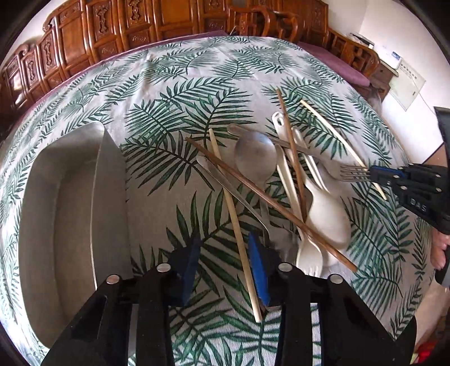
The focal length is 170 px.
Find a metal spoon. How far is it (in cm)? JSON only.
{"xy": [254, 153], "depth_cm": 16.6}
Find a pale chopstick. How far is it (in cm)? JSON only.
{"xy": [236, 225], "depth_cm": 14.3}
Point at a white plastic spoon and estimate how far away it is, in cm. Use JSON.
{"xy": [326, 214], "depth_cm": 12.6}
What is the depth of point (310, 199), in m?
0.147
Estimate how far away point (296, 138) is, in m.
0.188
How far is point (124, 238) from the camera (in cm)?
12.5
